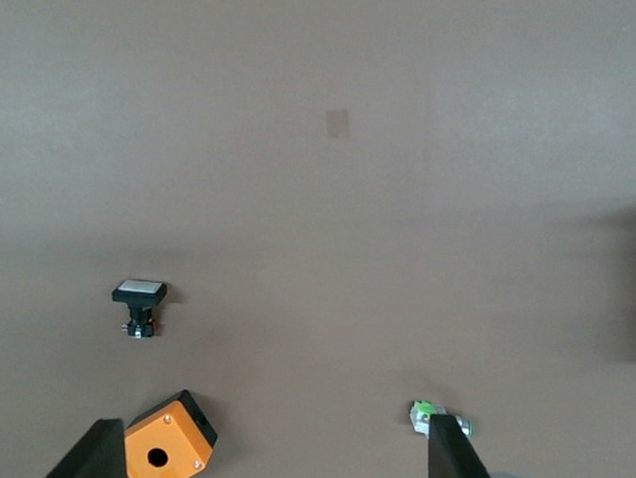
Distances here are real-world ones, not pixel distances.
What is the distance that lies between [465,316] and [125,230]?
1.277 ft

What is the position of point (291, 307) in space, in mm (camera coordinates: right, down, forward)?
(-30, 76, 576)

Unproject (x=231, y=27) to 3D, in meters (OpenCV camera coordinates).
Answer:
(-0.091, -0.223, 0.537)

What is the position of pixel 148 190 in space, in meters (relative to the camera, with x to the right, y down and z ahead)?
(-0.187, -0.053, 0.562)

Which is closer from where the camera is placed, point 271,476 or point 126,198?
point 126,198

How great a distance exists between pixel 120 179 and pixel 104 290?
0.127 meters

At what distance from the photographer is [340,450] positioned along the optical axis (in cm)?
59.7

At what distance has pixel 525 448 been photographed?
59.1 cm

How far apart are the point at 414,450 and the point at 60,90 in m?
0.565

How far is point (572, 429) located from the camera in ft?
1.924

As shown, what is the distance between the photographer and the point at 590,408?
583 millimetres

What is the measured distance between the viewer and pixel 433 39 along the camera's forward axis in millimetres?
534

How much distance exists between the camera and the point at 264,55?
1.771 feet

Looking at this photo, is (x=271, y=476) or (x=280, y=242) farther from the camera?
(x=271, y=476)

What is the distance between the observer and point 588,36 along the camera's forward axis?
53.0 centimetres

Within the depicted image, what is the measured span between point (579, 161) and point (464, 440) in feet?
1.637

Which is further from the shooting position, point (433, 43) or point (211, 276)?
point (211, 276)

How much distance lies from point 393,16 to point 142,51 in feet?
0.878

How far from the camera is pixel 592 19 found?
20.76 inches

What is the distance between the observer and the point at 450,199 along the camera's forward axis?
55.6cm

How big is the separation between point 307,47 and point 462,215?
0.244 metres
